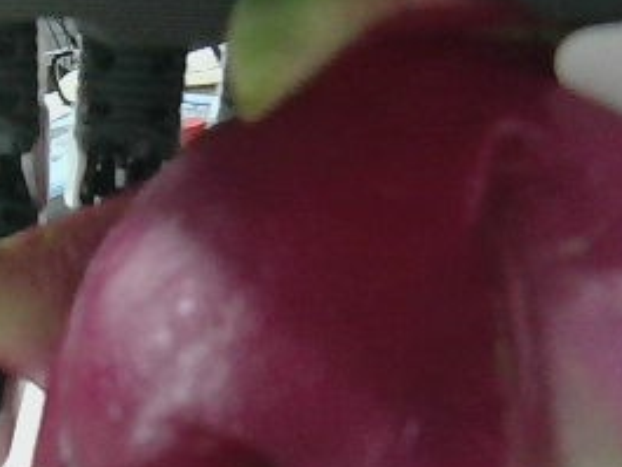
Q: need distance the fruit seen at (379, 451) to the surface at (498, 409)
[m]
A: 0.009
Q: Where along the depth axis is the fruit seen at (379, 451), counting from the camera (m)?
A: 0.083
Q: Is the surface at (271, 193) at less than 0.05 m from the camera?
A: No
Q: Depth to the surface at (116, 360), please. [m]
A: 0.092
Q: At what distance from the camera does the surface at (242, 463) appear (m)?
A: 0.085
Q: Give the depth of the surface at (311, 418) relative to the camera. [m]
A: 0.084
Q: From the camera, how far is the surface at (174, 360) (m)?
A: 0.088
